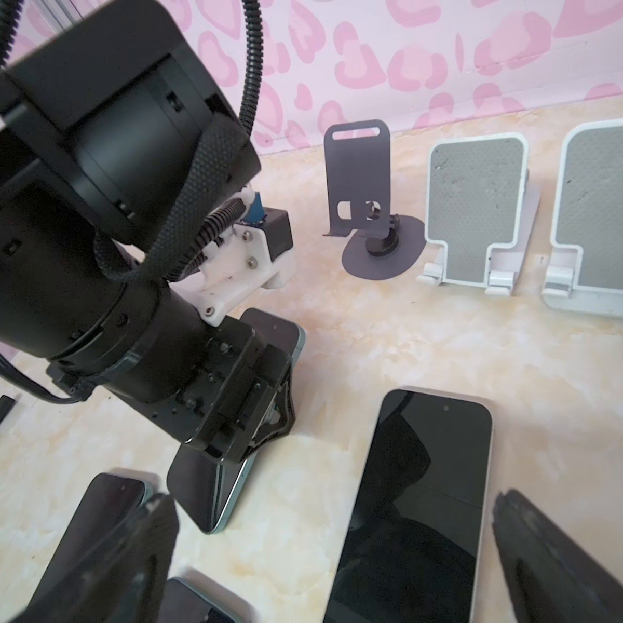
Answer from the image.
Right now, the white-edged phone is 13 cm from the gripper tips.
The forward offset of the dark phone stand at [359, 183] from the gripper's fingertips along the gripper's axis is 24 cm.
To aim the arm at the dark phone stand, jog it 2 cm to the right and 5 cm up.
